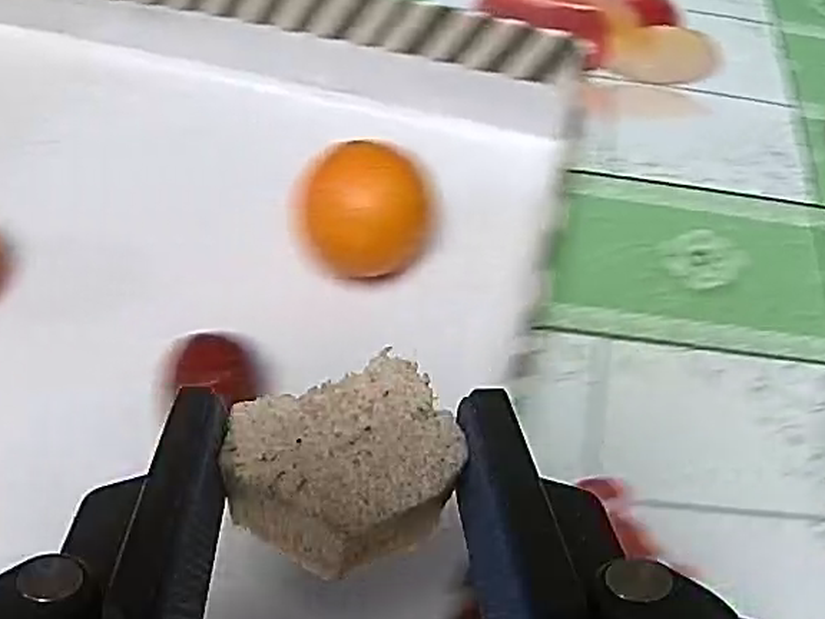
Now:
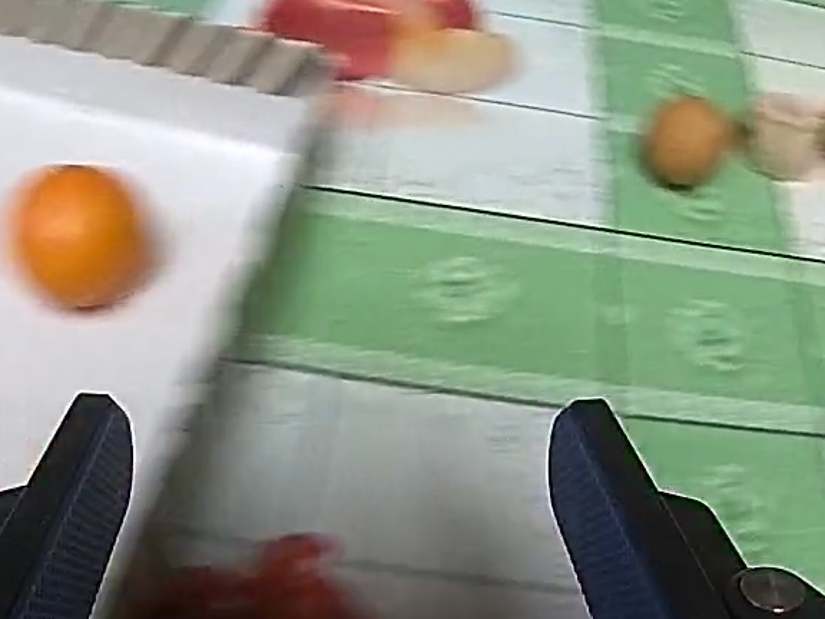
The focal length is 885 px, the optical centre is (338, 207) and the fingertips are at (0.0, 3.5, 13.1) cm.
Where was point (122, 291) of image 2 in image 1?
[411, 263]
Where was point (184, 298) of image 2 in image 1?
[477, 267]
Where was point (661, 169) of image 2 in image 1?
out of view
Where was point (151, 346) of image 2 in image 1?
[449, 311]
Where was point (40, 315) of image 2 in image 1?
[331, 286]
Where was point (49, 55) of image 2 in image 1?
[296, 43]
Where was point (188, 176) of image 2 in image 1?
[459, 156]
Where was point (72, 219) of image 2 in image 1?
[363, 193]
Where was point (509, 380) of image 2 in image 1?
[758, 338]
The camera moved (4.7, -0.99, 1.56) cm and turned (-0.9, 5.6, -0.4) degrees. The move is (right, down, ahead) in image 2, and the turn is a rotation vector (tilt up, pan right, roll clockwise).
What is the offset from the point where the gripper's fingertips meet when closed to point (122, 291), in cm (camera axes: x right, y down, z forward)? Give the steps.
Match in image 1: (411, 263)
Lens distortion: small
Without the rotation = (411, 263) rotated by (0.9, -5.6, 0.4) degrees = (324, 249)
Parallax in x = 324 - 122 = 202 px
Pixels from centre = 324 - 338 = -14 px
Depth = (focal length × move right - pixels from centre × move ahead) / parallax = (885 × 4.7 - (-14) × 1.56) / 202 = (4159.5 - (-21.84)) / 202 = 4181.34 / 202 = 20.7 cm
Right of the camera ≈ -5.2 cm
Down from the camera ≈ 2.0 cm
From the fingertips = (right, down, depth) - fingertips = (-5.2, 2.0, 20.7) - (0.0, 3.5, 13.1) = (-5.2, -1.5, 7.6) cm
Is that point where the fingertips would close? no
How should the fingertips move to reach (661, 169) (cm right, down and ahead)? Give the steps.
Match in image 1: out of view, so can't triangulate
Depth ≈ 24.6 cm
Right of the camera ≈ 9.4 cm
Down from the camera ≈ -1.1 cm
From the fingertips = (right, down, depth) - fingertips = (9.4, -1.1, 24.6) - (0.0, 3.5, 13.1) = (9.4, -4.6, 11.5) cm
Is that point where the fingertips would close? no
